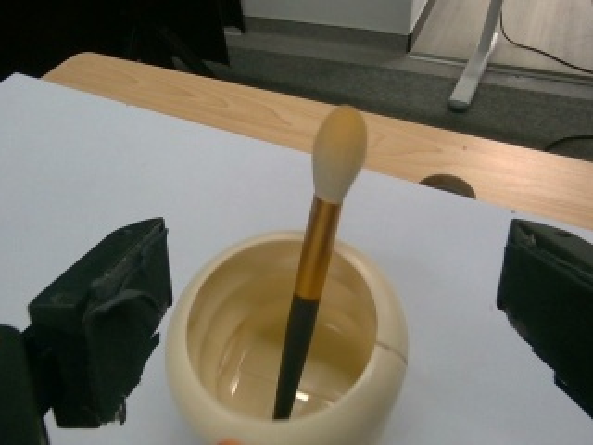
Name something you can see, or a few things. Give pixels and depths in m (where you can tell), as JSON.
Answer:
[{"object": "cream pot", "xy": [210, 390]}, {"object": "brush", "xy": [312, 279], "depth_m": 0.169}]

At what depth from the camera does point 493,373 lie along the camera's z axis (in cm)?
23.5

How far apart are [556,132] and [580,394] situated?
1.402m

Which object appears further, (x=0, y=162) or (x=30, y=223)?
(x=0, y=162)

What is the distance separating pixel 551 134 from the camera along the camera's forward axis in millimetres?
1220

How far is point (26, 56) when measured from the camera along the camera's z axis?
3.453 feet

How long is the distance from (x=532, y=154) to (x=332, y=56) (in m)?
1.392

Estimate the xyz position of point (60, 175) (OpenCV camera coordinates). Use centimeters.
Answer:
(-22.6, -4.5, 38.4)

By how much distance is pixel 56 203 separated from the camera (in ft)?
1.183

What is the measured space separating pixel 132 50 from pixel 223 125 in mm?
1154

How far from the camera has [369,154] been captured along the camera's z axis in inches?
15.25

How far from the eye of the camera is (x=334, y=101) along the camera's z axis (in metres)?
1.441

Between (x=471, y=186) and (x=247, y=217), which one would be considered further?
(x=471, y=186)

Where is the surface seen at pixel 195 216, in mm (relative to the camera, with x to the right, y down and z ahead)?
(-84, -5, 335)

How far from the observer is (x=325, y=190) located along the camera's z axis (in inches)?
5.95

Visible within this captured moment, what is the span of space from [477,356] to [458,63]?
1.508 meters

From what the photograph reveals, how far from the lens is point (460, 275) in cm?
27.7

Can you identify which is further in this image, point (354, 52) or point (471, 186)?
point (354, 52)
